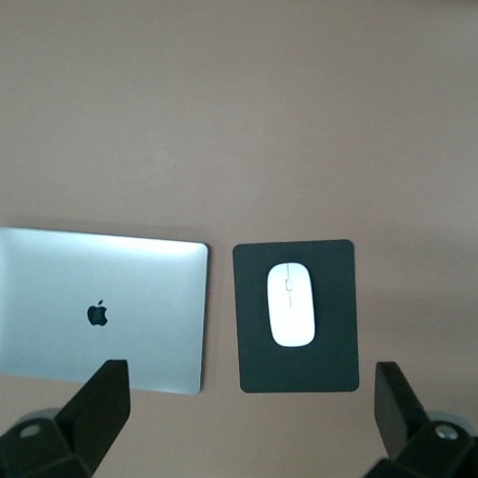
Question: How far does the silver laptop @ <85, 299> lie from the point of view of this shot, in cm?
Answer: 58.3 cm

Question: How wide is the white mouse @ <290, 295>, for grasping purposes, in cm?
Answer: 5.8 cm

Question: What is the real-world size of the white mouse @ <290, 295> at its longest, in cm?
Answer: 11.3 cm

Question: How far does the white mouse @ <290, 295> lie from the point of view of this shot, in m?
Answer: 0.549 m

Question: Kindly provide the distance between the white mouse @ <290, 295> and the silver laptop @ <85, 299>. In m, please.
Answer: 0.287 m

